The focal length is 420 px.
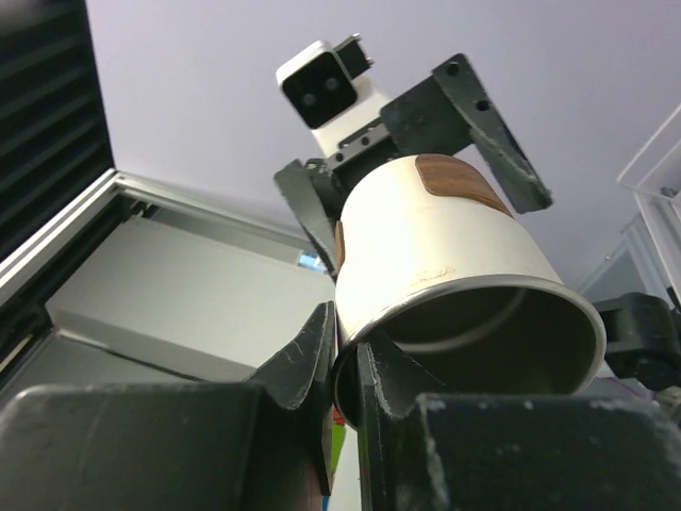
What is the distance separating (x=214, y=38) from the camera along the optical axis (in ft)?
1.98

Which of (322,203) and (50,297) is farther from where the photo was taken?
(50,297)

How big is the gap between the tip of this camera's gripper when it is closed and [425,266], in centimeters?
5.0

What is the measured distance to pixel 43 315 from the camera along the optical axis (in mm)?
2469

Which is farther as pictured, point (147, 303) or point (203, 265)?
point (203, 265)

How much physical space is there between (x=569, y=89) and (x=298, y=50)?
37.8 centimetres

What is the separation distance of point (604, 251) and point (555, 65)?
35.1cm

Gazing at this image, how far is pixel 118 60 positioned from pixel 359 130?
57.3 cm

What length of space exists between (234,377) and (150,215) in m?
1.51

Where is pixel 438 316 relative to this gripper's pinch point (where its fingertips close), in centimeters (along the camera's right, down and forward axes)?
(3.6, 0.3, 1.4)

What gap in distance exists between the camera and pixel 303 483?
0.203 feet

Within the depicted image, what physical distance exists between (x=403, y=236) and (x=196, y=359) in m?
2.55

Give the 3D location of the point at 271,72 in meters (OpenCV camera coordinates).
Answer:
(-0.115, -0.282, 0.622)

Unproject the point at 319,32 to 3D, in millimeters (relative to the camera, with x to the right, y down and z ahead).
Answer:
(-40, -315, 571)

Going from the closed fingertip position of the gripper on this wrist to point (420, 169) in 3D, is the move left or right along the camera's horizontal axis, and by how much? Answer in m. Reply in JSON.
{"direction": "right", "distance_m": 0.027}

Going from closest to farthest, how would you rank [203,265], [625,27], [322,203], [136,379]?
1. [322,203]
2. [625,27]
3. [136,379]
4. [203,265]

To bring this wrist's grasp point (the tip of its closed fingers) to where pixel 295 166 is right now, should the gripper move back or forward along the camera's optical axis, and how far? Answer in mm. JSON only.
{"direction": "forward", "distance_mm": 115}

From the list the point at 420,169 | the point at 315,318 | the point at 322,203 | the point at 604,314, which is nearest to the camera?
the point at 315,318

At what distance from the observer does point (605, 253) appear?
0.73 m

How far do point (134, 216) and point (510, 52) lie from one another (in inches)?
122.06

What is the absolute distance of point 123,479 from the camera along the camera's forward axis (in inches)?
1.18

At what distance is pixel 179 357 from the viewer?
2.45 m

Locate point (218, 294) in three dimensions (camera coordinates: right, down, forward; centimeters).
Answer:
(-83.0, 20.6, 266.7)

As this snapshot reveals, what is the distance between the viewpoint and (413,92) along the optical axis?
0.26m

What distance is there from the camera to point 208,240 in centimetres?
300.3

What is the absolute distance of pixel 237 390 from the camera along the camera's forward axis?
0.112 ft

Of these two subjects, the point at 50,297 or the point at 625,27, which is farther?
the point at 50,297
